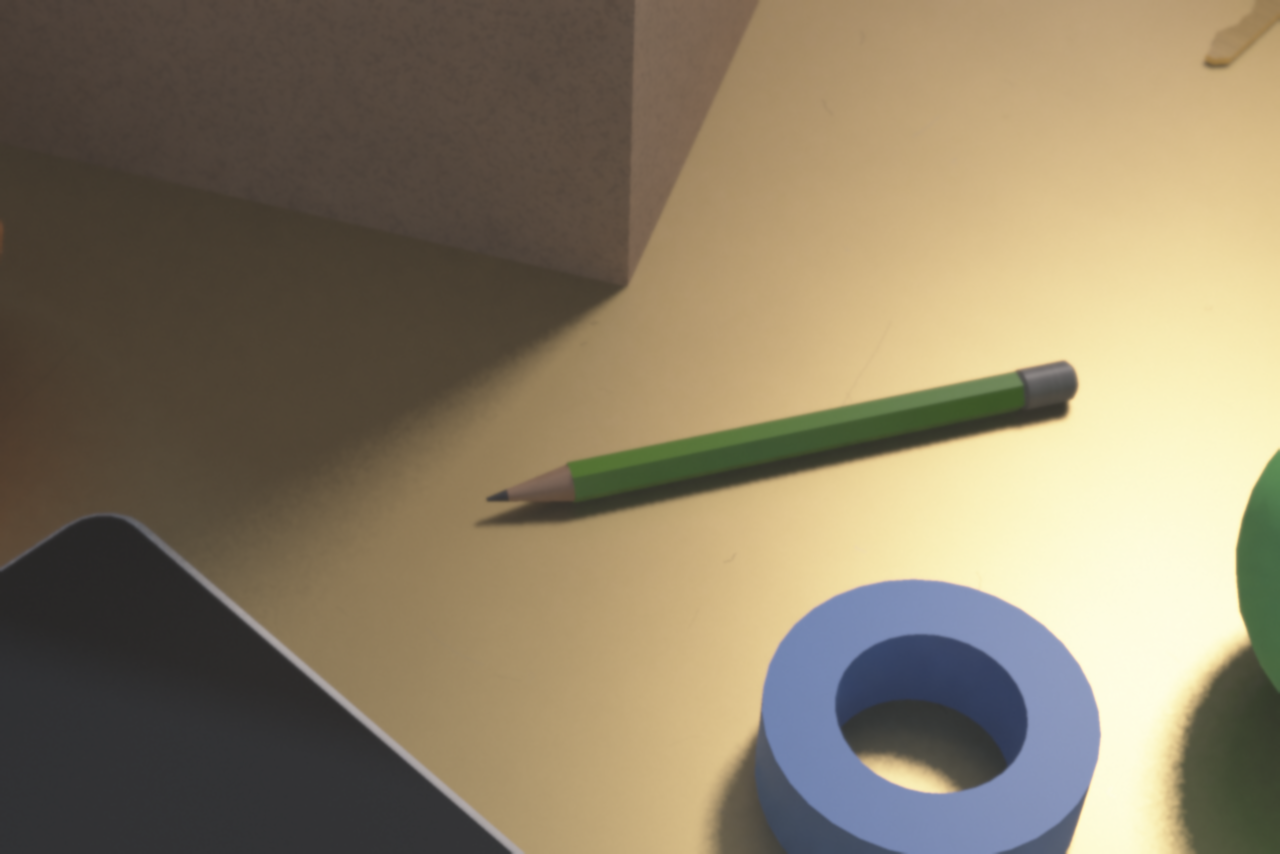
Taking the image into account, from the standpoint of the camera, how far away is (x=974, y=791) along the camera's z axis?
338 millimetres

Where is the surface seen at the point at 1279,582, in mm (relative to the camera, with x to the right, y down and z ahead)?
(104, 25, 340)

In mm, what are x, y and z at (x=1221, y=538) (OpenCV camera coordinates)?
(111, 21, 400)

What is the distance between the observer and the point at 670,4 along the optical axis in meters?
0.420

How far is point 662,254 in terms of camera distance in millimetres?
451

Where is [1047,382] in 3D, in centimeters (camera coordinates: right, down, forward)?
(8.1, -0.9, 41.7)

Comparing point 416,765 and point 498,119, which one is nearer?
point 416,765

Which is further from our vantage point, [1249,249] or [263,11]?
[1249,249]

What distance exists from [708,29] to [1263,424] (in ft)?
0.480

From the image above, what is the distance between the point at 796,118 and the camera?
48.4 cm

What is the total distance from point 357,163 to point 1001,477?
0.149 m

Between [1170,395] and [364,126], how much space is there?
0.570ft

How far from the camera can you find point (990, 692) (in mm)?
362

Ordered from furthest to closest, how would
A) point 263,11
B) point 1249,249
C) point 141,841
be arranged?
point 1249,249 → point 263,11 → point 141,841

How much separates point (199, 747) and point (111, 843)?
0.022m

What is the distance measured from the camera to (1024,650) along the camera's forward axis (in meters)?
0.357

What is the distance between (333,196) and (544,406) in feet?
0.238

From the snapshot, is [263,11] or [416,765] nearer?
[416,765]

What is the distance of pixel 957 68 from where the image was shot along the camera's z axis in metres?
0.498

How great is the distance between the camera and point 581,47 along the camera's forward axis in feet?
1.321

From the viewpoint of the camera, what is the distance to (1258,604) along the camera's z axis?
1.137 ft

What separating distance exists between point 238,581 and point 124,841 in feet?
0.203

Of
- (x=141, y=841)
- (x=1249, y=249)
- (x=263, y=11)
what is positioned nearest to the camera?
(x=141, y=841)
